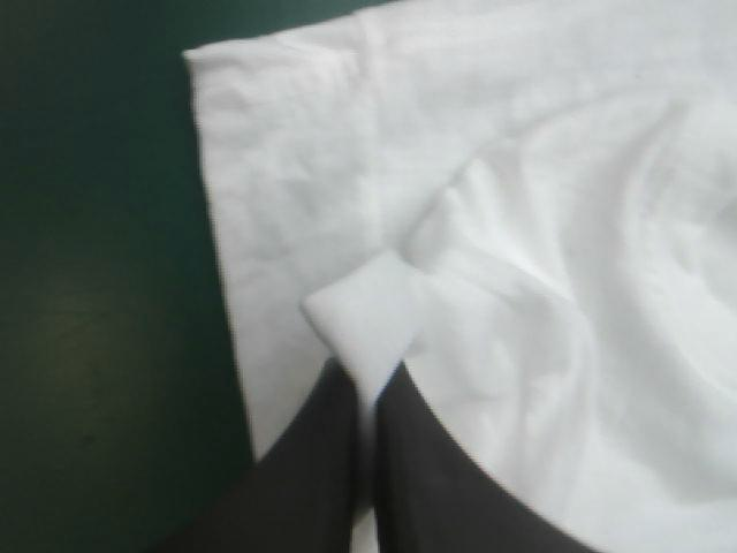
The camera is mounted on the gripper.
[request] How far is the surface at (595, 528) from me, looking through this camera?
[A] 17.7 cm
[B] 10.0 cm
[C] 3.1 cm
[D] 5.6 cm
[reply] [A] 17.7 cm
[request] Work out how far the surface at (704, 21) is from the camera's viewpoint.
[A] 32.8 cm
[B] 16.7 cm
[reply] [B] 16.7 cm
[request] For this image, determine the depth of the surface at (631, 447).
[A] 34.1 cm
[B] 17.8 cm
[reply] [B] 17.8 cm
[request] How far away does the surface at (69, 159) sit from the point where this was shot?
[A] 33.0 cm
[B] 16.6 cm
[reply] [B] 16.6 cm
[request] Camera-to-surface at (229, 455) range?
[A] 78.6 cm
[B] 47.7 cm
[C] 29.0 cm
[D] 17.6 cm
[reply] [D] 17.6 cm
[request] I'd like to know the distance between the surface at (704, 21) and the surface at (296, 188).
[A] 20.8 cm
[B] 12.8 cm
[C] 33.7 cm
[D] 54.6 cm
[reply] [B] 12.8 cm
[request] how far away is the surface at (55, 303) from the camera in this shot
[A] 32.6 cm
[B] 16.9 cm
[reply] [B] 16.9 cm
